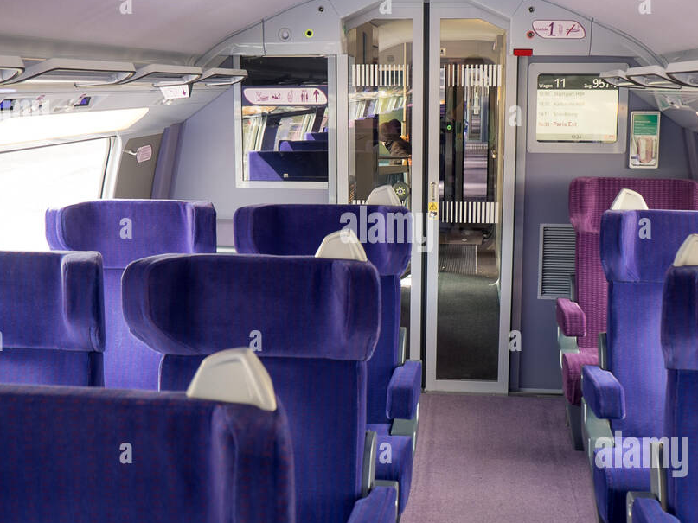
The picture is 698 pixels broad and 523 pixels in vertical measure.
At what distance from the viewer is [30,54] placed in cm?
331

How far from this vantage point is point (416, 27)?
5.92 metres

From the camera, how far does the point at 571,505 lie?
14.6 feet

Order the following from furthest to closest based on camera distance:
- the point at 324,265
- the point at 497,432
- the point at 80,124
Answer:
the point at 497,432 > the point at 80,124 > the point at 324,265

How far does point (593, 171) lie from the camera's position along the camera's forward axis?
231 inches

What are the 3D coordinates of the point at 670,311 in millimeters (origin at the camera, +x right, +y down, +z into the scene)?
(968, 151, 2383)

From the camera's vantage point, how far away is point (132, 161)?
557cm

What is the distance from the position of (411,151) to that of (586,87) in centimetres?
135

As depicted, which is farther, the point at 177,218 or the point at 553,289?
the point at 553,289

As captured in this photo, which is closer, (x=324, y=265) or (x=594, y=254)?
(x=324, y=265)

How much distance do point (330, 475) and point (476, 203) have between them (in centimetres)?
379

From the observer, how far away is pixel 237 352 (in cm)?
139

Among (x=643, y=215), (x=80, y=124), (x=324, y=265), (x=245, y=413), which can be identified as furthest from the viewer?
(x=80, y=124)

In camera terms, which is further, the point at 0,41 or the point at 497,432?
the point at 497,432

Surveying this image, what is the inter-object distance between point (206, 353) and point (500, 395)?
412cm

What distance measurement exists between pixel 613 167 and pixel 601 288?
1123 millimetres

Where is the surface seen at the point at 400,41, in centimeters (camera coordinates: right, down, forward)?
(39, -163, 601)

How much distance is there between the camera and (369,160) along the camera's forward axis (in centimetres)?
616

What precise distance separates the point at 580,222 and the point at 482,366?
1.50 m

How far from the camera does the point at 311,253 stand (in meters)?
3.91

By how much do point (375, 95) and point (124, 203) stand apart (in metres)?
2.61

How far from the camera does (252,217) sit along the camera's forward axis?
381 cm

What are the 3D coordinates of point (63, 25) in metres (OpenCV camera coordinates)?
(-1.14, -0.95, 3.30)
